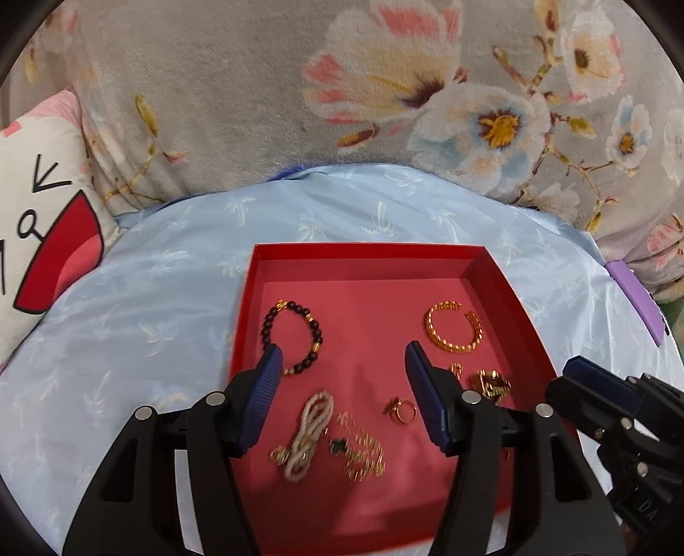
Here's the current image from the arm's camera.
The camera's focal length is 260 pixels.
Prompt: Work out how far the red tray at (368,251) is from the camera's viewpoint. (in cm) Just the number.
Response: 25.0

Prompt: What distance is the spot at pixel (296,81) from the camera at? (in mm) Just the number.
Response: 236

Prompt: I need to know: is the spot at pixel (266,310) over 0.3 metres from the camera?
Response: no

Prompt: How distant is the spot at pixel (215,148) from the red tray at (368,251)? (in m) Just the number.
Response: 0.249

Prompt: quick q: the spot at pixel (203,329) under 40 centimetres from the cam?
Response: yes

